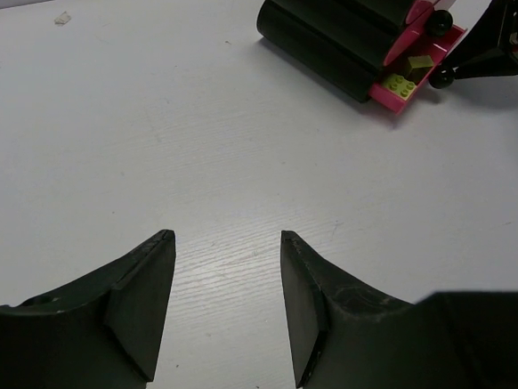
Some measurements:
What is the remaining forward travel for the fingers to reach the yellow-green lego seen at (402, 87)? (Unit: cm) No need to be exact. around 31 centimeters
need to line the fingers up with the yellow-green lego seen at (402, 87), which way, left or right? right
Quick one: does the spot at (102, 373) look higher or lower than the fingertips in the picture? lower
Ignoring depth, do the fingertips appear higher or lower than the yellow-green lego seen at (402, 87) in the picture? lower
